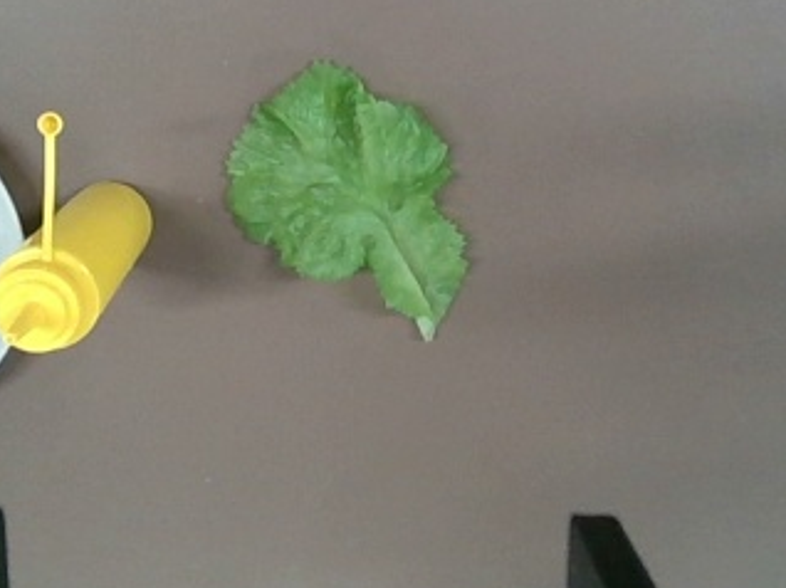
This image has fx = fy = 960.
width of the lettuce leaf in scene (millimeters):
142
est. distance the yellow squeeze bottle at (53, 285) to the lettuce leaf at (339, 171) (millimeters):
186
the yellow squeeze bottle camera distance (millimeters):
400
